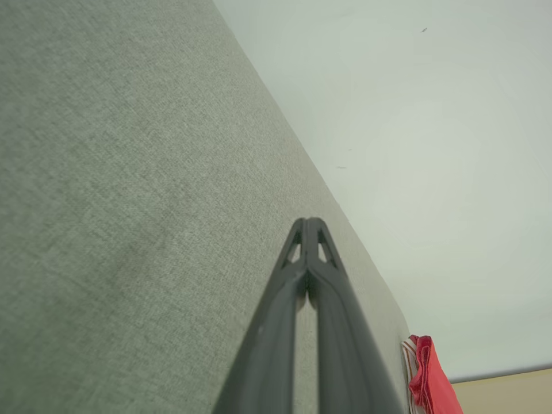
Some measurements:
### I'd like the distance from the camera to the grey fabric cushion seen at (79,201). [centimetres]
Roughly 11.4 centimetres.

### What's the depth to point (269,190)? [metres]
Around 0.244 metres.

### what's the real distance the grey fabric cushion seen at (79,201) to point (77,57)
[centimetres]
Roughly 7.0 centimetres.

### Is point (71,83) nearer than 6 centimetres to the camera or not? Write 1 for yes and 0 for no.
0

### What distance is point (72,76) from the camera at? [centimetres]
Approximately 12.6 centimetres.

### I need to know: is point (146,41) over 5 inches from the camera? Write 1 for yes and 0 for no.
1

